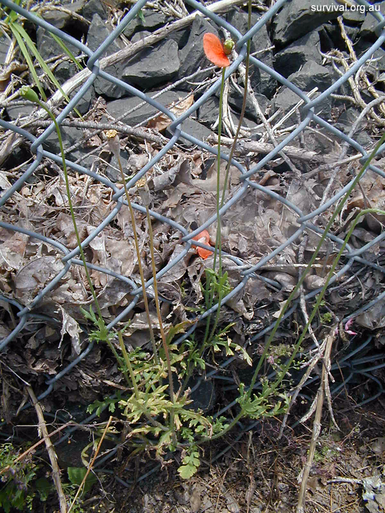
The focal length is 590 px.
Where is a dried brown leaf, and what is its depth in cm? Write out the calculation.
Position in the image: (174, 109)
Edge pixels: (148, 127), (193, 96)
Size in pixels = √((193 - 148)² + (127 - 96)²) = 55 px
Real size ≈ 4.5 cm
Distance = focal length × real size / size in pixels = 590 × 4.5 / 55 = 48.3 cm
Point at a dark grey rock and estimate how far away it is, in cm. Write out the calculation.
Position in the image: (151, 110)
Edge pixels: (108, 102), (211, 132)
Size in pixels = √((211 - 108)² + (132 - 102)²) = 107 px
Real size ≈ 8.7 cm
Distance = focal length × real size / size in pixels = 590 × 8.7 / 107 = 48.0 cm
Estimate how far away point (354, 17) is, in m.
0.56
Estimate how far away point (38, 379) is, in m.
0.37
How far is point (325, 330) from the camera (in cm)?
40.2
